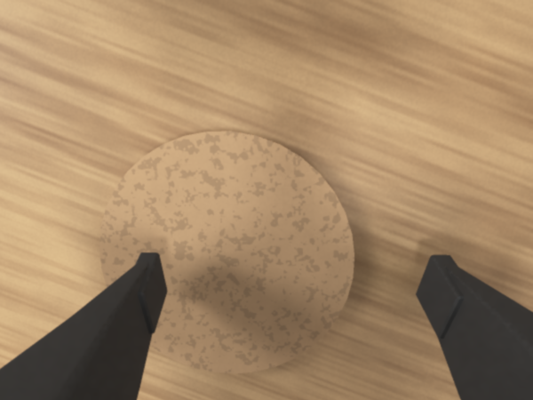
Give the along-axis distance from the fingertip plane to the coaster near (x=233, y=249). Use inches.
0.3
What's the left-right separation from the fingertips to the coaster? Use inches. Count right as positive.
-0.7
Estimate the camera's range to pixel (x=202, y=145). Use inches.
4.0
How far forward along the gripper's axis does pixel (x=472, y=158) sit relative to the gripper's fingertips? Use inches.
0.7
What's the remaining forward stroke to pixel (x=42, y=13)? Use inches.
1.6
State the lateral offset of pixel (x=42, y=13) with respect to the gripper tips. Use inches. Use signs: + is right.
-3.1
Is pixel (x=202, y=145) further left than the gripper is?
Yes.
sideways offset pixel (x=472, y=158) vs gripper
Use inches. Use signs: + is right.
2.1
